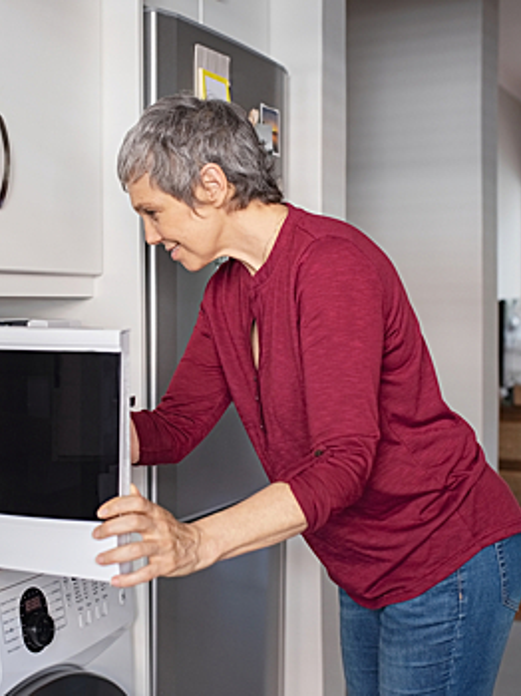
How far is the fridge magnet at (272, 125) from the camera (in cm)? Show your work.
Endpoints: (270, 105), (270, 153)
Real span ≈ 10.9 cm
Span in the image = 153 - 105 = 48 px
Focal length ≈ 950 px
Depth = focal length * real span / span in the image = 950 * 10.9 / 48 = 215.7 cm
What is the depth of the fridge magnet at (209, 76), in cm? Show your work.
Endpoints: (210, 48), (210, 99)
Real span ≈ 10.2 cm
Span in the image = 99 - 48 = 51 px
Depth = focal length * real span / span in the image = 950 * 10.2 / 51 = 190.0 cm
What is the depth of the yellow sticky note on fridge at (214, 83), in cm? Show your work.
Endpoints: (205, 69), (205, 99)
Real span ≈ 6.0 cm
Span in the image = 99 - 69 = 30 px
Depth = focal length * real span / span in the image = 950 * 6.0 / 30 = 190.0 cm
